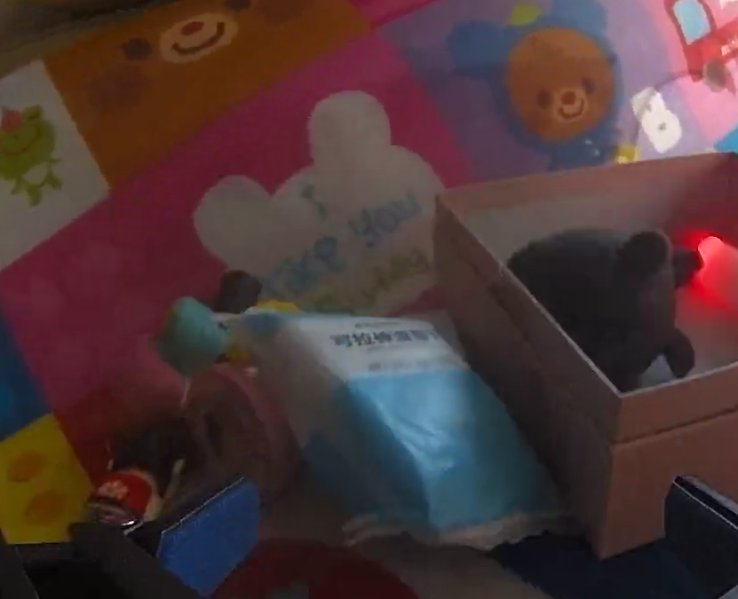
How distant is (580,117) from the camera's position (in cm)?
43.0

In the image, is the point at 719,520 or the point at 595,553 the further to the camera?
the point at 595,553

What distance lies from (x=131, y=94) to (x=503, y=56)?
0.241m

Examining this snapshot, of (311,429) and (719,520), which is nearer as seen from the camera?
(719,520)

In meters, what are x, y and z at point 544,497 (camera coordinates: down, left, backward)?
(0.066, -0.058, -0.210)

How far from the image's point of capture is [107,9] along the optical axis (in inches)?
34.05

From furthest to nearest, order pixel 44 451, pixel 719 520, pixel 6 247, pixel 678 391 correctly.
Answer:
pixel 6 247
pixel 44 451
pixel 678 391
pixel 719 520

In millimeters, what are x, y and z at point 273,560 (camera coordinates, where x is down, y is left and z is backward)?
(93, 36, -225)

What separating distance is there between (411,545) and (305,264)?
204mm

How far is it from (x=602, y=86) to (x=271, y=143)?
23.3 cm

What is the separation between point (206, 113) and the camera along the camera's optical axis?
1.268ft

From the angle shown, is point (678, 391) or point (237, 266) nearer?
point (678, 391)

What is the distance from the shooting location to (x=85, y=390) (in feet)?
1.108

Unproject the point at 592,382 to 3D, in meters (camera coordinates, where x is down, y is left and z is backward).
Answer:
(0.024, -0.065, -0.186)

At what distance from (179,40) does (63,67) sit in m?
0.082

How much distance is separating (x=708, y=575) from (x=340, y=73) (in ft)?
1.175

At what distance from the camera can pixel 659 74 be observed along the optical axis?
17.65 inches

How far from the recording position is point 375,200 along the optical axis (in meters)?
0.398

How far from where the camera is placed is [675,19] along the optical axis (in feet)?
1.472

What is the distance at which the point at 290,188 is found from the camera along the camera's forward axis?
1.277 ft

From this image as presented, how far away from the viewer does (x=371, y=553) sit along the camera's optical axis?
0.223m

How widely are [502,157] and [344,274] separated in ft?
0.420

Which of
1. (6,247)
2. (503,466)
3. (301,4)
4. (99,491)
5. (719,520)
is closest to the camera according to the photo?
(719,520)
